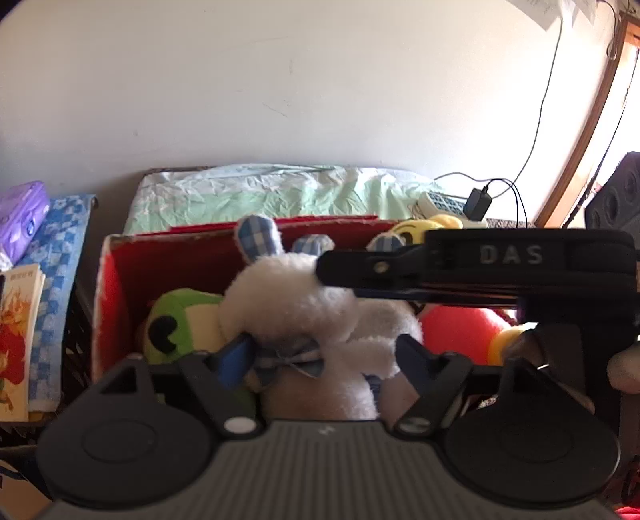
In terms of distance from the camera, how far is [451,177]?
0.870 m

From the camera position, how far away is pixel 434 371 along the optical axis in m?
0.101

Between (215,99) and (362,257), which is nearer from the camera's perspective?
(362,257)

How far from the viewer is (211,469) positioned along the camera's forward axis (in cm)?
4.4

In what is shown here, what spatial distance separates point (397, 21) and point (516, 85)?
1.679ft

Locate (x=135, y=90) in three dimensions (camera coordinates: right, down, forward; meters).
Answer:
(-0.363, -0.327, 0.393)

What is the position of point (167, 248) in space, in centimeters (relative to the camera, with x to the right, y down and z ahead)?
(-11.8, -1.3, 19.4)

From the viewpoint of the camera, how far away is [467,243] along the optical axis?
88mm

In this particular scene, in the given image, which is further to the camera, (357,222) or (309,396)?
(357,222)

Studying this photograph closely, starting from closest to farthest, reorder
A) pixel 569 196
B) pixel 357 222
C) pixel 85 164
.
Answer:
pixel 357 222 < pixel 85 164 < pixel 569 196

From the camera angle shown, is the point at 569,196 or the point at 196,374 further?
the point at 569,196

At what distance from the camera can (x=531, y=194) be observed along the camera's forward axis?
3.734ft

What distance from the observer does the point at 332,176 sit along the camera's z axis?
63.5 cm

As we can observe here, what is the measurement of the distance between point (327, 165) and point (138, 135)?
440 mm

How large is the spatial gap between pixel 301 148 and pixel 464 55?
1.684 ft

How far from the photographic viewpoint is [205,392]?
0.072 m

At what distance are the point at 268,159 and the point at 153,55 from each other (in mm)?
345

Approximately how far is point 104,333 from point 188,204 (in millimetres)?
358

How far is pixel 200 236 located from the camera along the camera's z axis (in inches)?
7.92

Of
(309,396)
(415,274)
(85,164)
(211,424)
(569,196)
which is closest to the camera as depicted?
(211,424)

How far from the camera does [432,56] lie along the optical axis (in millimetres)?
562

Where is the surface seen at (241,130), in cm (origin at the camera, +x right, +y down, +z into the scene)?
(-18.0, -27.8, 54.8)

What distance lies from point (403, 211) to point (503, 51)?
0.626 m
